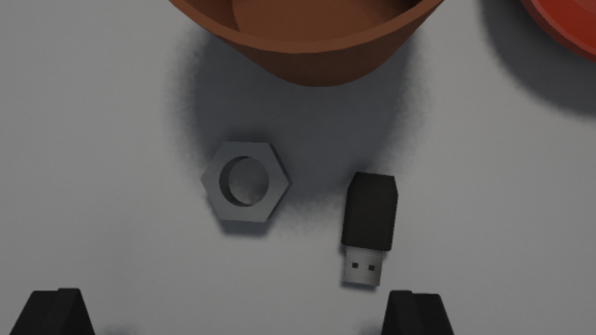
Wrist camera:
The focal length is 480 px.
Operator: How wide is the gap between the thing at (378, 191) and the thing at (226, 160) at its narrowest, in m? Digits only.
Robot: 0.02
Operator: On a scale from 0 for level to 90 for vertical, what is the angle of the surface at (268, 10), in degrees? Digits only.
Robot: 0
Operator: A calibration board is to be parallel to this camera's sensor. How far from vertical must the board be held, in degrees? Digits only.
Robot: 85
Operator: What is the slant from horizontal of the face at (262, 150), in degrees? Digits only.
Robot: 0
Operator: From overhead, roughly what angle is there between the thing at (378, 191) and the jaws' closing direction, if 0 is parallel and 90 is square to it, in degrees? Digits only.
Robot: 83
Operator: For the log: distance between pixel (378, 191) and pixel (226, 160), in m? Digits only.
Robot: 0.05
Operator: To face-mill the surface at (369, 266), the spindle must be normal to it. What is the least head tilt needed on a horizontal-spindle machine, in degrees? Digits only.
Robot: 90
